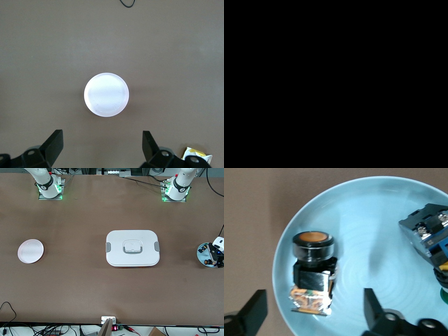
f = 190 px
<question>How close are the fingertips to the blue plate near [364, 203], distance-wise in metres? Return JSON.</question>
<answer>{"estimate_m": 0.091}</answer>
